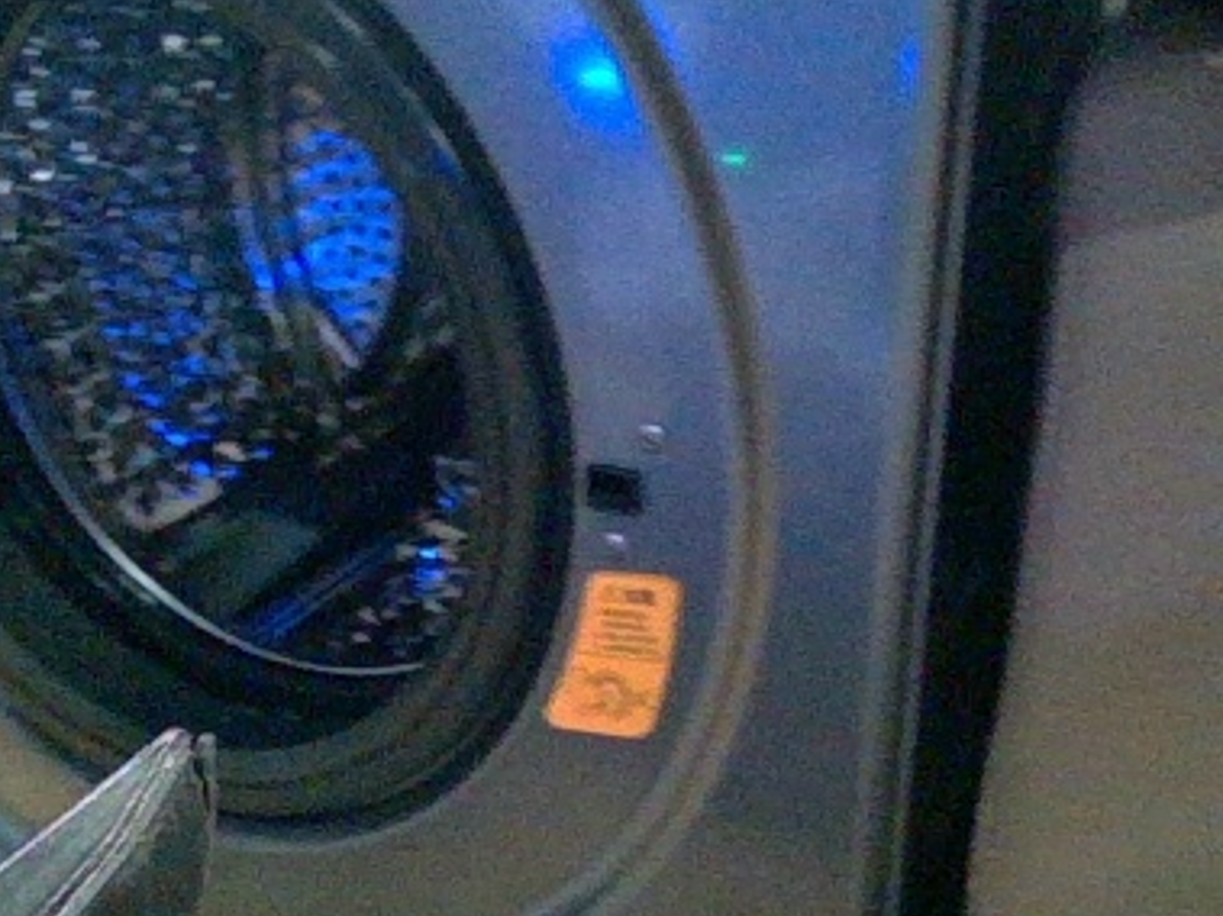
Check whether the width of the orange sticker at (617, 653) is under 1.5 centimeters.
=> No
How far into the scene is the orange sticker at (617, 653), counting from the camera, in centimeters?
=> About 40.6 centimeters
